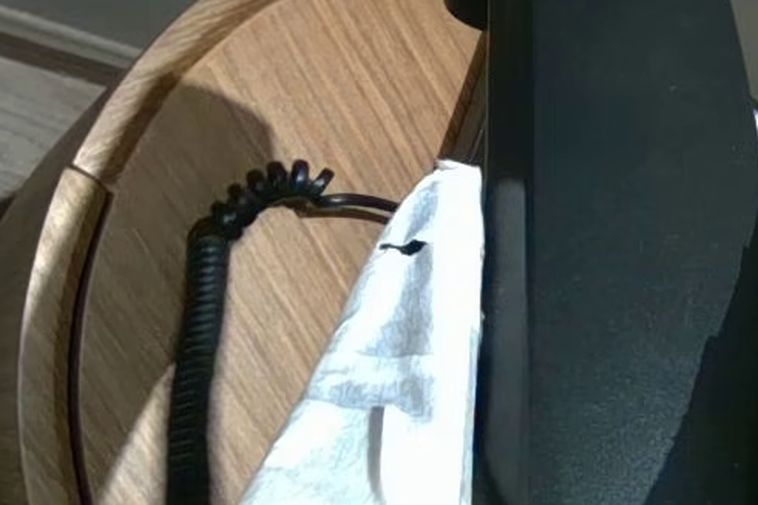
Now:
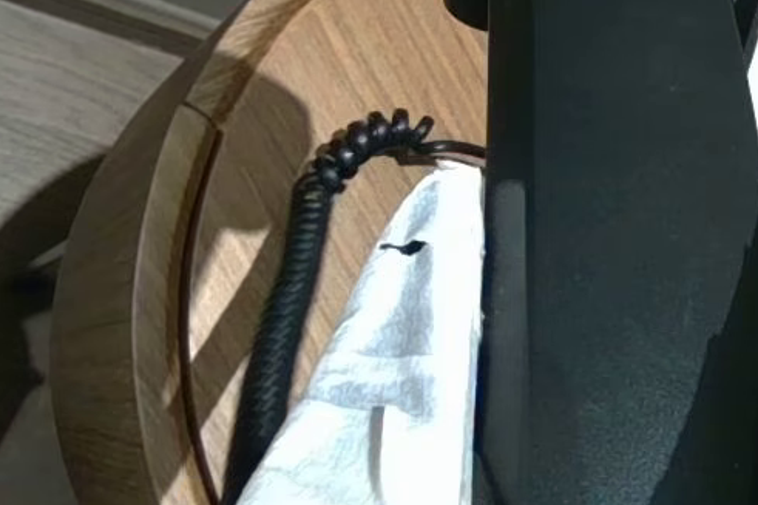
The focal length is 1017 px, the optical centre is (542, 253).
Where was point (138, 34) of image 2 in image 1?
[63, 67]
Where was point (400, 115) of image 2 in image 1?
[300, 166]
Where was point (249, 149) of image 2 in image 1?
[140, 208]
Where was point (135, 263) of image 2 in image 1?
[20, 331]
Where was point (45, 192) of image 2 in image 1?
out of view
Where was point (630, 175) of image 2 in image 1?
on the gripper
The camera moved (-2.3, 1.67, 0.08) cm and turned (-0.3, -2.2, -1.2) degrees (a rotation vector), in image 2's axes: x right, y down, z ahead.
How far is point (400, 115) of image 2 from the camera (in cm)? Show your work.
In image 1: (300, 166)
Lens distortion: small
Without the rotation = (300, 166) rotated by (0.3, 2.2, 1.2) degrees = (343, 157)
Parallax in x = 343 − 400 = -57 px
Pixels from centre = 343 − 542 = -199 px
Depth = (focal length × move right − pixels from centre × move ahead) ÷ parallax = (1017 × (-2.3) − (-199) × 0.08) ÷ (-57) = (-2339.1 − (-15.92)) ÷ (-57) = -2323.18 ÷ (-57) = 40.8 cm
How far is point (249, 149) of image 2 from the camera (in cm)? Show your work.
In image 1: (140, 208)
Lens distortion: small
Without the rotation = (140, 208) rotated by (0.3, 2.2, 1.2) degrees = (185, 195)
Parallax in x = 185 − 249 = -64 px
Pixels from centre = 185 − 542 = -357 px
Depth = (focal length × move right − pixels from centre × move ahead) ÷ parallax = (1017 × (-2.3) − (-357) × 0.08) ÷ (-64) = (-2339.1 − (-28.56)) ÷ (-64) = -2310.54 ÷ (-64) = 36.1 cm
